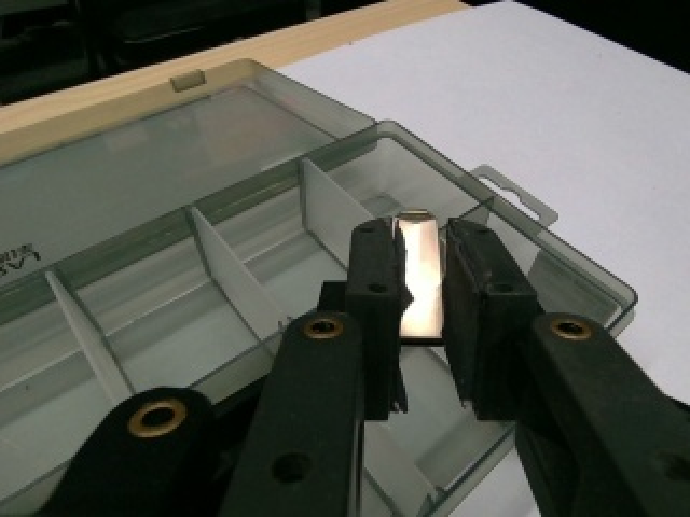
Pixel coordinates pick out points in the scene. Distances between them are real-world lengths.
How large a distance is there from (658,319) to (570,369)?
16.8 centimetres

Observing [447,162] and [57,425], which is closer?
[57,425]

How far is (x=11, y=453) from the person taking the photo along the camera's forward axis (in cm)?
15.8

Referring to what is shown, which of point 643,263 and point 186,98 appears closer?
point 643,263

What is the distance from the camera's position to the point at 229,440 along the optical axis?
2.68 inches

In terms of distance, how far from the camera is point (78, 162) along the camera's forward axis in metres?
0.251

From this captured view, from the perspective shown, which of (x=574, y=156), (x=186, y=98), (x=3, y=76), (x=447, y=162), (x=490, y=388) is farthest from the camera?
(x=3, y=76)

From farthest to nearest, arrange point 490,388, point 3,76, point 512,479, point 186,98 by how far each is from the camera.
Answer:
point 3,76
point 186,98
point 512,479
point 490,388

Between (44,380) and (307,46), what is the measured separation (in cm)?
31.6

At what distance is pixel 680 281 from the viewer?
0.673 ft

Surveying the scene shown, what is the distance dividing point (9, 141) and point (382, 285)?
25.6 cm

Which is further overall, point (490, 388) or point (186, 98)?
point (186, 98)

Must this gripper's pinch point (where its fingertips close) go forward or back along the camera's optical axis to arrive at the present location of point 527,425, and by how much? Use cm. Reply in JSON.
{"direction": "back", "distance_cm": 3.6}

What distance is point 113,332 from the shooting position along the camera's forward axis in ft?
0.612

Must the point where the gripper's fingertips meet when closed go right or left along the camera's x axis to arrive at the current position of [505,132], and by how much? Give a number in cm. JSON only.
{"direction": "right", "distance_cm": 7.9}

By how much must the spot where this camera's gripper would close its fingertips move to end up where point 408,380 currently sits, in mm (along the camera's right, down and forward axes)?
(4, 38, 61)

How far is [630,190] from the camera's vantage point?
0.810 feet

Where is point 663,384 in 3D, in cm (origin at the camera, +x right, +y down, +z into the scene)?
(12.4, 4.9, 17.1)

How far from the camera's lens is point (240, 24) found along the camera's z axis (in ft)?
3.149

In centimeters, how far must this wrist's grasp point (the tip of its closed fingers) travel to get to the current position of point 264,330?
7.5

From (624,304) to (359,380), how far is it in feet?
0.398

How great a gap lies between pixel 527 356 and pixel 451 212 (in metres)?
0.133

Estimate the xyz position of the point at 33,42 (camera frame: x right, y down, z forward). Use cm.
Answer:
(-102.6, -71.8, 164.3)

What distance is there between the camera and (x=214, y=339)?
0.184 meters

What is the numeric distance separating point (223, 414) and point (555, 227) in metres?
0.206

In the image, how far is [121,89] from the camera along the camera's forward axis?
0.339 m

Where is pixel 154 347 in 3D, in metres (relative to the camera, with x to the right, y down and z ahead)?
(-0.071, 0.034, 0.182)
